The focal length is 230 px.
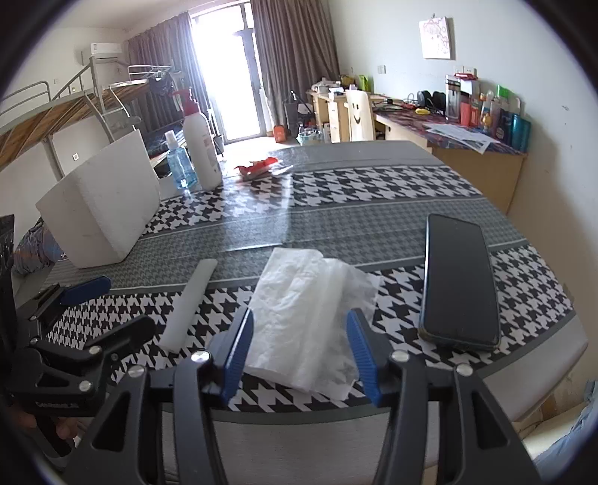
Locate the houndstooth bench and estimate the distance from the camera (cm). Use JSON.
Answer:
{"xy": [336, 208], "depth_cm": 28.7}

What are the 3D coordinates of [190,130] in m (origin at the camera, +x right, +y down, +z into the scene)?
(-0.183, -0.209, 0.314)

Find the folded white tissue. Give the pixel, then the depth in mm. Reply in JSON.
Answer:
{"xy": [309, 317], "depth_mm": 161}

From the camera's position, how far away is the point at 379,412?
116 mm

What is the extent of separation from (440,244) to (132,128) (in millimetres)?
2364

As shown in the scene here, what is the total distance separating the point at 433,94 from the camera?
837 mm

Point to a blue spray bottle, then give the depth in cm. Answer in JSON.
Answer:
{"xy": [180, 159], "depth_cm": 38.9}

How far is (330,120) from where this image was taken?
1793mm

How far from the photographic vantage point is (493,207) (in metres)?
0.257

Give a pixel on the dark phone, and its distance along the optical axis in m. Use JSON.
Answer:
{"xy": [458, 283], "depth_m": 0.163}

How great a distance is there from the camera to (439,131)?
22.99 inches

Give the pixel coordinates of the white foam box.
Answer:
[101,208]

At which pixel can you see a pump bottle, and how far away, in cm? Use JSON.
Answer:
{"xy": [200, 145], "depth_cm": 33.1}

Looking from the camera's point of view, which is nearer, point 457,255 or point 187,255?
point 457,255

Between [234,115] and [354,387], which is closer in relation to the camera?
[354,387]

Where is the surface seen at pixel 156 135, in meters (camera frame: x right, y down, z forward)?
(-2.244, -1.869, 2.718)

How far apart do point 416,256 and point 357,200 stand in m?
0.122

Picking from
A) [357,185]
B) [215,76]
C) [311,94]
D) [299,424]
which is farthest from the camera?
[215,76]

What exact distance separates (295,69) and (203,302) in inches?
149.13

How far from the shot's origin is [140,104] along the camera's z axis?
2566 millimetres

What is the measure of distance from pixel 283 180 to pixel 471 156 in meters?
0.594

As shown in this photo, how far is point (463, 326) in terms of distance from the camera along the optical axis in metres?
0.134

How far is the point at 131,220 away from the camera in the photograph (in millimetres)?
289
